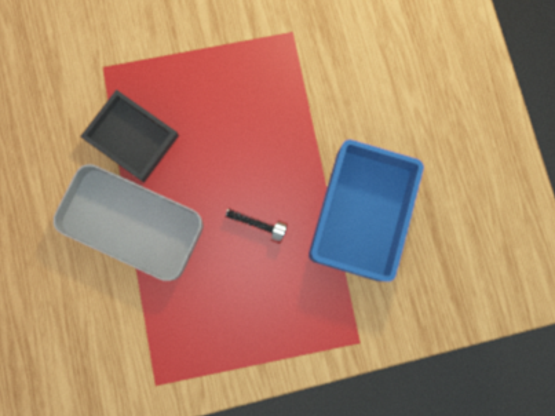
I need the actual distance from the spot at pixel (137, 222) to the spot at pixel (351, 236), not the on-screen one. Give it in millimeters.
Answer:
298
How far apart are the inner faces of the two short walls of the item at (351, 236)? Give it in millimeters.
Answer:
154
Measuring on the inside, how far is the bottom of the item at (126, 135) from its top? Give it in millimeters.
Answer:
24
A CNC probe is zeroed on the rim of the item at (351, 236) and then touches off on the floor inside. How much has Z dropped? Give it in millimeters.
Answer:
55
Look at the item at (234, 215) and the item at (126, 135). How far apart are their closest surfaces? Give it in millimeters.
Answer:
117
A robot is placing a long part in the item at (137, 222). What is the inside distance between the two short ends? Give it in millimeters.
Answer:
181
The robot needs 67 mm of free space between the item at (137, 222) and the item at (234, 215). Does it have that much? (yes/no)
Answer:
No.
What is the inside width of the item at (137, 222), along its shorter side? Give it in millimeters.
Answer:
96
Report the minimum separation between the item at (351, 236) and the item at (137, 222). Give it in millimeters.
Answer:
149
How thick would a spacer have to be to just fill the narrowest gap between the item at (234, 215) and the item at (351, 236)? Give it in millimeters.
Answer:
38
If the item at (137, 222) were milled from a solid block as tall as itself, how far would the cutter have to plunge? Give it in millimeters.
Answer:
40
